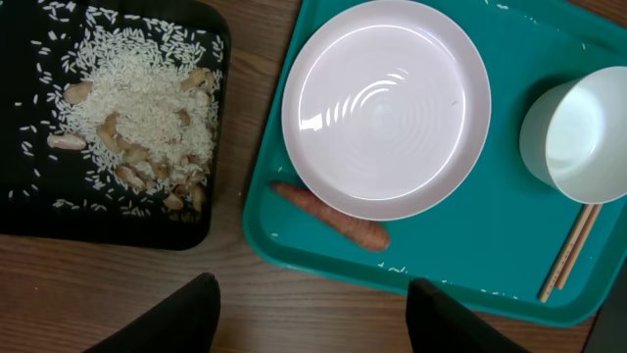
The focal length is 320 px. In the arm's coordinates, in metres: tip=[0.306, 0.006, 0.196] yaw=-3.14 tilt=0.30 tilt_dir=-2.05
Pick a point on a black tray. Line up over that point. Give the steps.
Black tray: at (29, 215)
Where the gripper would land: (281, 173)
Offset right in the picture ≈ -0.213 m
Offset up in the picture ≈ -0.034 m
Picture right, in the arm's axes = (cos(yaw), sin(yaw)) = (cos(-3.14), sin(-3.14)) = (-1.000, -0.002)
Picture up, in the arm's axes = (-sin(yaw), cos(yaw)) = (0.002, -1.000)
Move = offset right * picture right + offset up * picture up = -0.213 * (-1.000, -0.002) + (-0.034) * (0.002, -1.000) = (0.213, 0.034) m
New position = tip + move = (0.306, 0.006) + (0.213, 0.034) = (0.519, 0.040) m
Length of the move = sqrt(0.213^2 + 0.034^2) = 0.216 m
Lined up before the move (within 0.02 m)? 0.216 >= 0.02, so no
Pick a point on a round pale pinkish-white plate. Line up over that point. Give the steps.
Round pale pinkish-white plate: at (386, 96)
Where the gripper would land: (281, 173)
Offset right in the picture ≈ 0.093 m
Offset up in the picture ≈ 0.070 m
Picture right, in the arm's axes = (cos(yaw), sin(yaw)) = (cos(-3.14), sin(-3.14)) = (-1.000, -0.002)
Picture up, in the arm's axes = (-sin(yaw), cos(yaw)) = (0.002, -1.000)
Move = offset right * picture right + offset up * picture up = 0.093 * (-1.000, -0.002) + 0.070 * (0.002, -1.000) = (-0.093, -0.070) m
New position = tip + move = (0.306, 0.006) + (-0.093, -0.070) = (0.213, -0.064) m
Length of the move = sqrt((-0.093)^2 + (-0.070)^2) = 0.116 m
Lined up before the move (within 0.02 m)? 0.116 >= 0.02, so no
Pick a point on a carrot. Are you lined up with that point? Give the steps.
Carrot: at (362, 230)
Where the gripper would land: (281, 173)
Offset right in the picture ≈ 0.072 m
Offset up in the picture ≈ -0.050 m
Picture right, in the arm's axes = (cos(yaw), sin(yaw)) = (cos(-3.14), sin(-3.14)) = (-1.000, -0.002)
Picture up, in the arm's axes = (-sin(yaw), cos(yaw)) = (0.002, -1.000)
Move = offset right * picture right + offset up * picture up = 0.072 * (-1.000, -0.002) + (-0.050) * (0.002, -1.000) = (-0.072, 0.050) m
New position = tip + move = (0.306, 0.006) + (-0.072, 0.050) = (0.234, 0.056) m
Length of the move = sqrt((-0.072)^2 + 0.050^2) = 0.088 m
Lined up (within 0.02 m)? 0.088 >= 0.02, so no
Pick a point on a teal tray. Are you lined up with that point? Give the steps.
Teal tray: at (482, 243)
Where the gripper would land: (281, 173)
Offset right in the picture ≈ 0.211 m
Offset up in the picture ≈ -0.077 m
Picture right, in the arm's axes = (cos(yaw), sin(yaw)) = (cos(-3.14), sin(-3.14)) = (-1.000, -0.002)
Picture up, in the arm's axes = (-sin(yaw), cos(yaw)) = (0.002, -1.000)
Move = offset right * picture right + offset up * picture up = 0.211 * (-1.000, -0.002) + (-0.077) * (0.002, -1.000) = (-0.211, 0.077) m
New position = tip + move = (0.306, 0.006) + (-0.211, 0.077) = (0.095, 0.083) m
Length of the move = sqrt((-0.211)^2 + 0.077^2) = 0.225 m
Lined up (within 0.02 m)? 0.225 >= 0.02, so no
